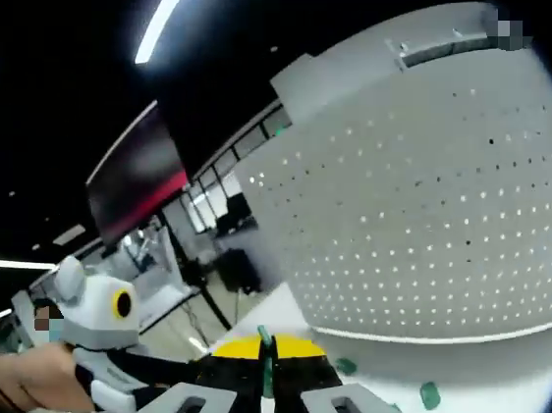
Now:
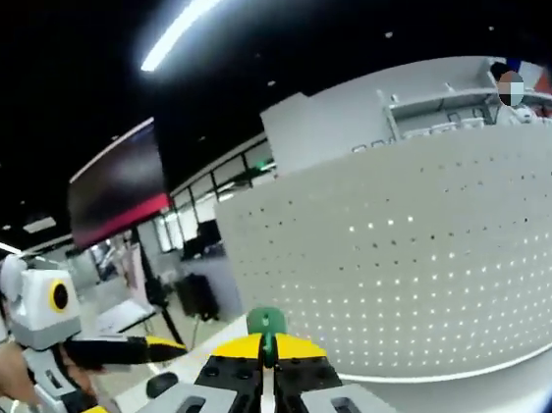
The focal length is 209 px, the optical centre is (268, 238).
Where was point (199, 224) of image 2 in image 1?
[228, 199]
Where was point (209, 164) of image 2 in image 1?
[229, 139]
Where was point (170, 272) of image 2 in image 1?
[208, 252]
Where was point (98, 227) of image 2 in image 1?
[122, 220]
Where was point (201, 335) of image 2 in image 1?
[243, 309]
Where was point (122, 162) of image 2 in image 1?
[135, 153]
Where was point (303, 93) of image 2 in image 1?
[309, 54]
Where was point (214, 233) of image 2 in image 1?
[244, 207]
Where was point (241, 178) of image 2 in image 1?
hidden
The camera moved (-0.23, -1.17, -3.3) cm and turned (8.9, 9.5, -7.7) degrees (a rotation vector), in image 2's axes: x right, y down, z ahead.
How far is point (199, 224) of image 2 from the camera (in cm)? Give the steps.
Match in image 1: (228, 199)
Lens distortion: small
Without the rotation = (228, 199) rotated by (-8.9, -9.5, 7.7) degrees = (195, 223)
Parallax in x = 195 - 199 = -4 px, too small to triangulate
Estimated depth: about 294.2 cm
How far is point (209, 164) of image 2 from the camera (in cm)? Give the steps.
Match in image 1: (229, 139)
Lens distortion: too large to triangulate
Estimated depth: about 453.6 cm
